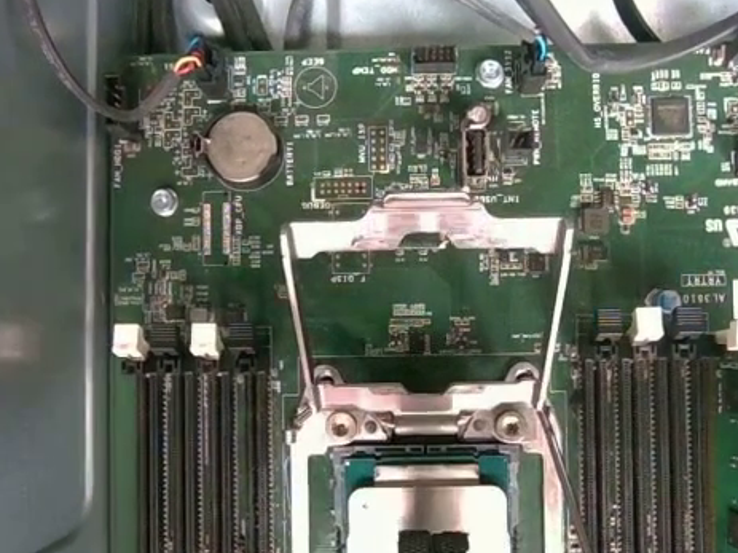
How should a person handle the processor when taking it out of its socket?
Hold it by its edges only.
Estimate how far from the lens the point at (426, 217) is. Round it. Write numbers in words.
sixteen centimetres
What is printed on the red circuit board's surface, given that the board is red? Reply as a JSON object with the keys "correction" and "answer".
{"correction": "The circuit board is green, not red.", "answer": "White lettering and markings are printed on it."}
Distance of the cpu at (426, 505) from the lens? Round it. Write numbers in words.
sixteen centimetres
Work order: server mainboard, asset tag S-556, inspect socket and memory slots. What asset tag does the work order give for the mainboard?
The asset tag is S-556.
What's the z-distance of the point at (697, 40) from the camera? Round it. Write numbers in words.
seventeen centimetres
depth from camera for the point at (45, 486)
Round it. Write numbers in words.
fifteen centimetres
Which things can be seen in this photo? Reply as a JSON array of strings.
["green circuit board", "coin cell battery", "processor in a socket", "metal retention frame", "memory slots", "cables", "screws"]
